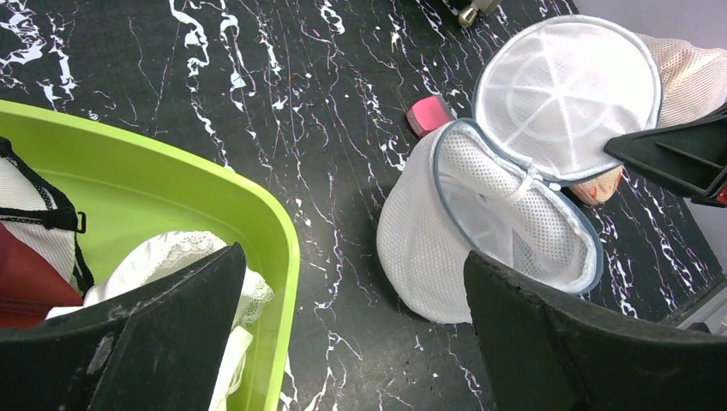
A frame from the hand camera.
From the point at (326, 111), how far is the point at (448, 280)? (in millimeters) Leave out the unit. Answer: 225
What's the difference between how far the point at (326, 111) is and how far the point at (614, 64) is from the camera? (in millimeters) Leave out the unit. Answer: 86
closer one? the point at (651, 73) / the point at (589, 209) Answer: point at (651, 73)
